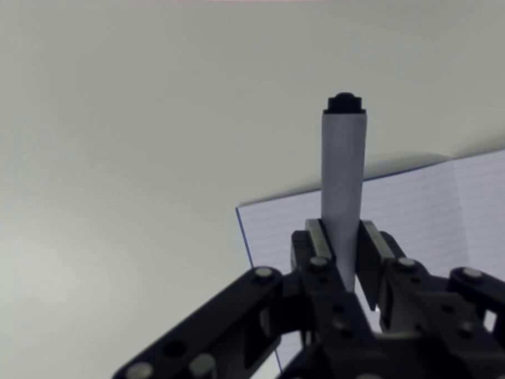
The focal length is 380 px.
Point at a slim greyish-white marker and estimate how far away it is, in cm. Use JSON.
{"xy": [343, 124], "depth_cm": 14.2}
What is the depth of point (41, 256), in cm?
37.9
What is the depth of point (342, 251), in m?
0.16
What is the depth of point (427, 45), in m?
0.27
